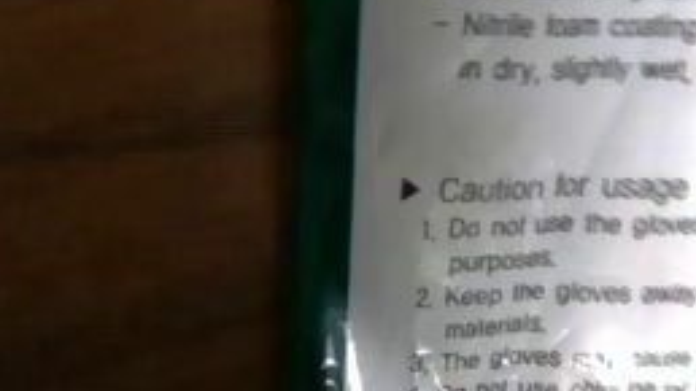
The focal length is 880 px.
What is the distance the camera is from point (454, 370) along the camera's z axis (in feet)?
0.29

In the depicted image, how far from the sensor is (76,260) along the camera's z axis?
0.263 feet

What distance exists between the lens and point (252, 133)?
3.22 inches

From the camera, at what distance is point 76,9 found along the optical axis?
0.07 meters

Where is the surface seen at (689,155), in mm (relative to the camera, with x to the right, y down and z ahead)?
(34, -4, 89)

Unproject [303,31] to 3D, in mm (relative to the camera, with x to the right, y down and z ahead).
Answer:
(-4, -15, 80)

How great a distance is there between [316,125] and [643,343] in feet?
0.14

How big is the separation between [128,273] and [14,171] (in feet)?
0.05

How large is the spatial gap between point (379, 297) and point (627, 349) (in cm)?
2.7

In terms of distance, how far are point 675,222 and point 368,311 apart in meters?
0.03

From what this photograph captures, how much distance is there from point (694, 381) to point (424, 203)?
37mm

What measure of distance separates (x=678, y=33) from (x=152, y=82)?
0.163 feet

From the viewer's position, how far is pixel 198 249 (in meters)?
0.08

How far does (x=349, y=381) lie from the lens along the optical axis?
0.287 ft

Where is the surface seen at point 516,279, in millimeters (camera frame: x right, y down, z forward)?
(17, 8, 88)

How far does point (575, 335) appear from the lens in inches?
3.56

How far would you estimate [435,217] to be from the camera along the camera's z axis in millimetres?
85

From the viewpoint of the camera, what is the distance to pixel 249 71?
0.264 feet
